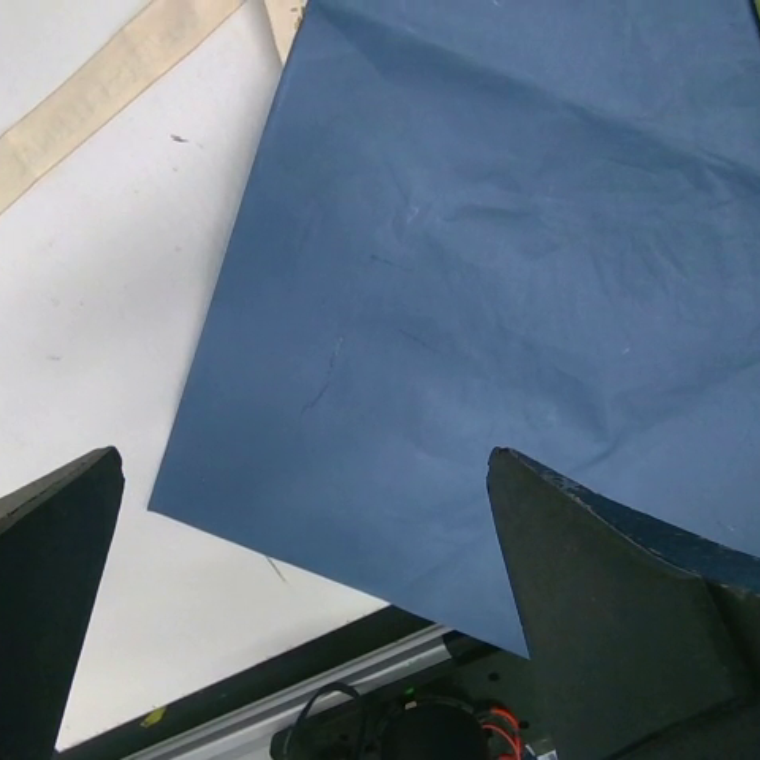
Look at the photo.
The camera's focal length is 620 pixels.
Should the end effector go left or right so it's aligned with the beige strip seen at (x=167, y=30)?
Left.

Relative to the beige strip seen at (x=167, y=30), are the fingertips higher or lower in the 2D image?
Lower.

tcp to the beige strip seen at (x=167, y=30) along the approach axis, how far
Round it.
About 8 in.

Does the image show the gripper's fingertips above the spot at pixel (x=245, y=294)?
No.

